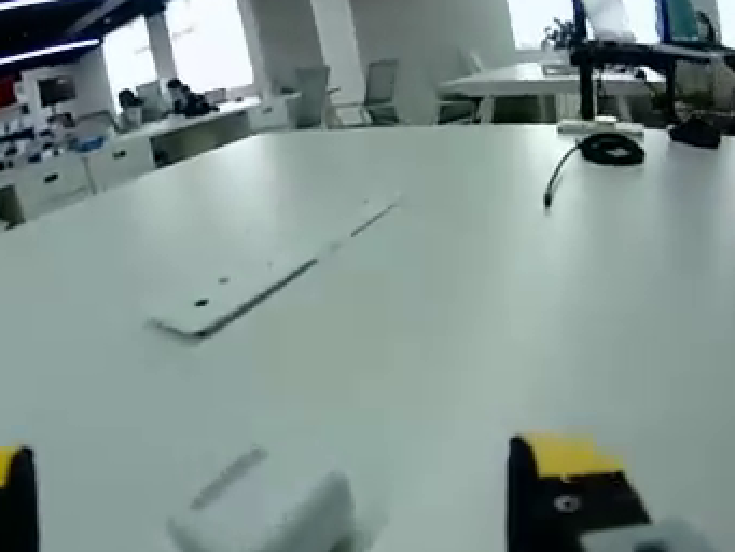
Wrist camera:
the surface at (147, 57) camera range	562 cm
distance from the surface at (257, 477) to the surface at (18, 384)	21 cm
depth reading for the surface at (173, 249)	41 cm
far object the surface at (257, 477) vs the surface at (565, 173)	the surface at (565, 173)
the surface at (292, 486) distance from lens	12 cm
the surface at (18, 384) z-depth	22 cm
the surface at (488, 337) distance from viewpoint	24 cm
